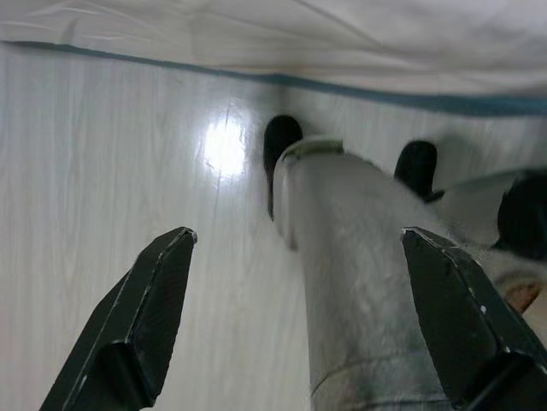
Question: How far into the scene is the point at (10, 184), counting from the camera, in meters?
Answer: Its depth is about 0.680 m.

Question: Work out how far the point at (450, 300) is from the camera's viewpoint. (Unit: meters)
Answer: Around 0.083 m.

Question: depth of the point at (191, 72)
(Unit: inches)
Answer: Maybe 24.7 in.

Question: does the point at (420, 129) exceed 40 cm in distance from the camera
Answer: yes

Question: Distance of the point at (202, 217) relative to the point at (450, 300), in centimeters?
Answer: About 65.0 cm apart.

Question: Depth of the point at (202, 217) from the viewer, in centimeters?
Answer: The depth is 70.4 cm.

